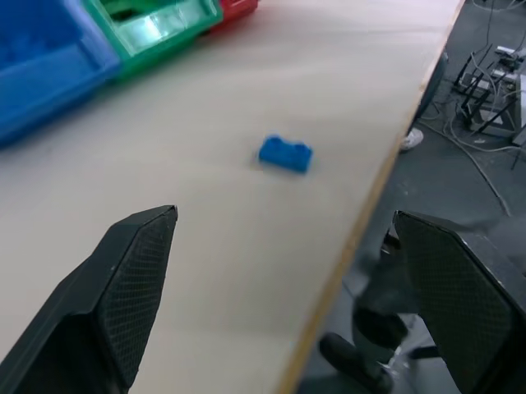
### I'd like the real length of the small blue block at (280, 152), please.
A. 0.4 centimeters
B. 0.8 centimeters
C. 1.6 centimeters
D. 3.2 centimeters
D. 3.2 centimeters

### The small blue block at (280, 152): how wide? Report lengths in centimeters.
1.6 centimeters

